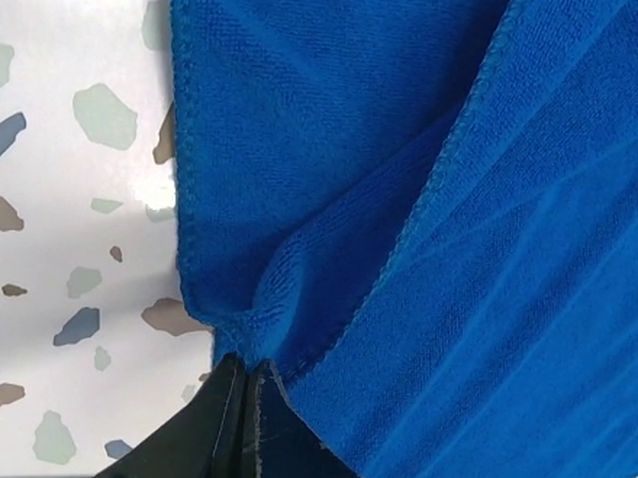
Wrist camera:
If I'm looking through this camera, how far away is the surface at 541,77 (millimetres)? 186mm.
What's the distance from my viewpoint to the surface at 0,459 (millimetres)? 164mm.
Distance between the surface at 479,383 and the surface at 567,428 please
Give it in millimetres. 80mm.
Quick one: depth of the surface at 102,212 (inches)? 6.1in.
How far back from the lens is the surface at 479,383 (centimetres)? 24.7cm.
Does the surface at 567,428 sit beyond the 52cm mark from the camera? Nope.
